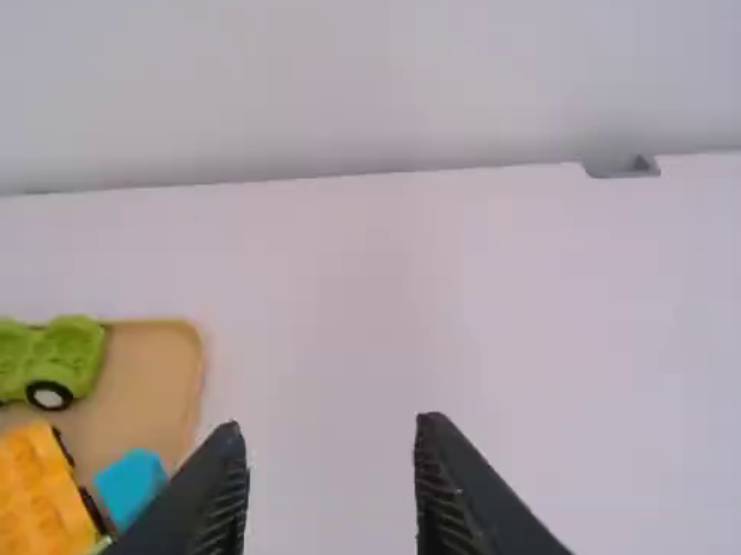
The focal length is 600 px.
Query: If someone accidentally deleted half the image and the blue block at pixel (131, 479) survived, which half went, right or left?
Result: right
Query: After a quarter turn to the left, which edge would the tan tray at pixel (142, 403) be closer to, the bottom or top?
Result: bottom
